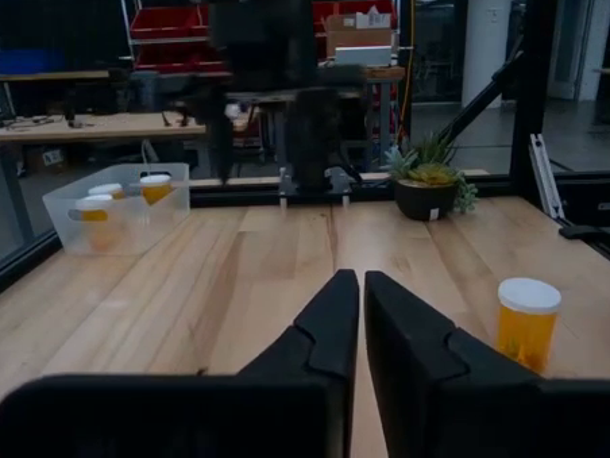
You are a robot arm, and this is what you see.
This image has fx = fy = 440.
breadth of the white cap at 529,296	1.8 inches.
